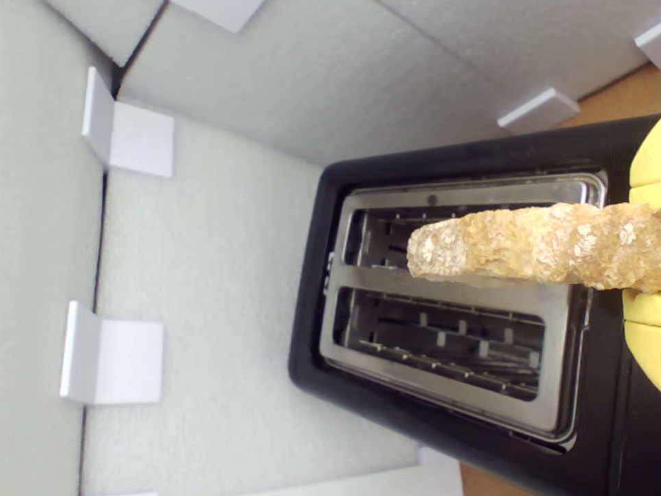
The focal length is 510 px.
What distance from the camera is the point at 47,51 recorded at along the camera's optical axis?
0.445 m

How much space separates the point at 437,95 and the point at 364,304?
0.793 ft

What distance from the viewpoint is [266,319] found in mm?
563

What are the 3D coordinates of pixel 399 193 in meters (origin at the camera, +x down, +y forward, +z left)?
(-0.046, 0.428, -0.057)

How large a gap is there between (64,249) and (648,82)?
0.578 meters

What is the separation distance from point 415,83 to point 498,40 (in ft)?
0.290

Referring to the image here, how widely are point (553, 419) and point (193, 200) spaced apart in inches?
16.24

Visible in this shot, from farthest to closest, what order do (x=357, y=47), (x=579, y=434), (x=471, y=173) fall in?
1. (x=357, y=47)
2. (x=471, y=173)
3. (x=579, y=434)

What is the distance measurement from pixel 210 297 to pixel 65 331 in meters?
0.149

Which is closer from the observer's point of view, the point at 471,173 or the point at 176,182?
the point at 471,173

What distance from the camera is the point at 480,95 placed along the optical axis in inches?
21.56

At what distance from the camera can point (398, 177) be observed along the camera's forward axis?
43.5cm

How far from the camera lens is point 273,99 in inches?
21.83

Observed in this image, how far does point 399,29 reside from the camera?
1.538 feet

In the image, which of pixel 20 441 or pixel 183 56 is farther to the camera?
pixel 183 56

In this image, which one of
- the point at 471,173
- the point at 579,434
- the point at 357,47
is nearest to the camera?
the point at 579,434

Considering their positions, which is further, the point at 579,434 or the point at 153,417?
the point at 153,417

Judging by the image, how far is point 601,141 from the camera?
0.297 m

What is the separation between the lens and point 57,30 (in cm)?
46.2

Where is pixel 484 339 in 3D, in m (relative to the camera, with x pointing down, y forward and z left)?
(0.080, 0.444, -0.135)

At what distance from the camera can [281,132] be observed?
604 mm

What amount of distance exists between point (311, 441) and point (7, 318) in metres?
0.322

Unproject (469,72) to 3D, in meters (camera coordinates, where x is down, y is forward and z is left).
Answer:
(-0.177, 0.519, -0.141)
